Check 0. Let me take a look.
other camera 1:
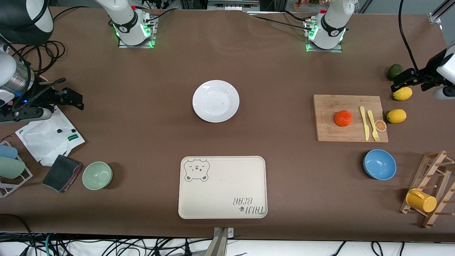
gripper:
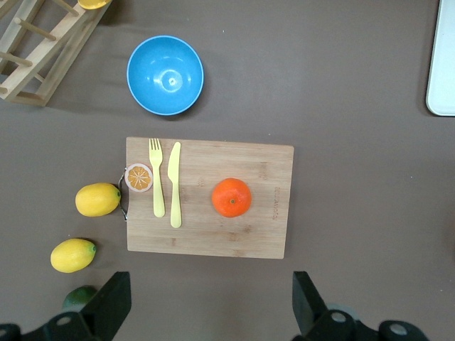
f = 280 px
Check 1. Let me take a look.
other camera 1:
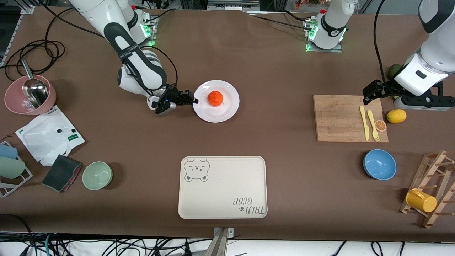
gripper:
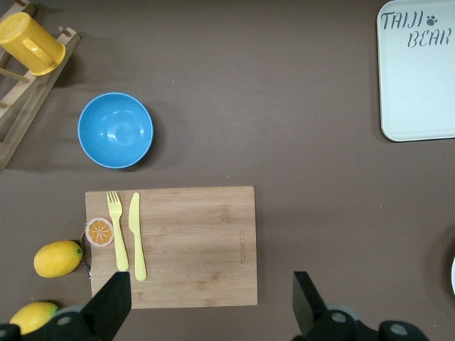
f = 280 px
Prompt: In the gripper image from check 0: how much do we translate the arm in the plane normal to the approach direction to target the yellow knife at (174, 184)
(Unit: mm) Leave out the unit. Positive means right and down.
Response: -99, -7

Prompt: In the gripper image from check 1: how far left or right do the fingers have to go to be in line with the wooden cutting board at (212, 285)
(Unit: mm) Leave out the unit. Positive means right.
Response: -25

